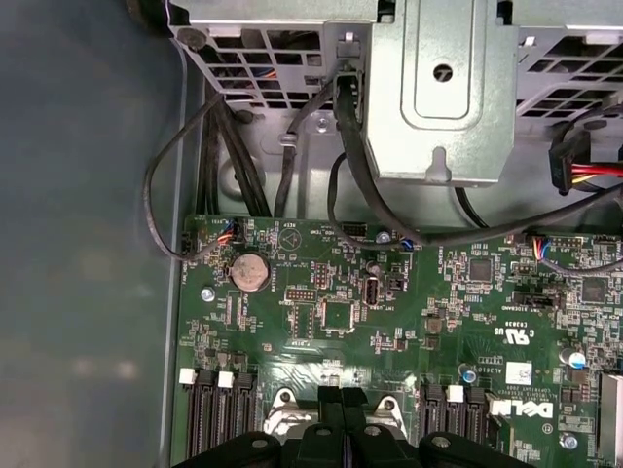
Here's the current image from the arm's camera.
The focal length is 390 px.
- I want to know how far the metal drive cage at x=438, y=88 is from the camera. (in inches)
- Close to 5.0 inches.
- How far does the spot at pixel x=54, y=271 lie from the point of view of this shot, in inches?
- 4.8 inches from the camera.
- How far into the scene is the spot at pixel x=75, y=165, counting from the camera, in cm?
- It's about 13.0 centimeters away.
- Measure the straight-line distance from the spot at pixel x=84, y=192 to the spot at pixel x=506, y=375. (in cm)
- Around 21.4 centimeters.
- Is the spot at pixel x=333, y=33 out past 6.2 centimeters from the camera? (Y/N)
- Y
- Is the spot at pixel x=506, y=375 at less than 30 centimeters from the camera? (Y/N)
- Y
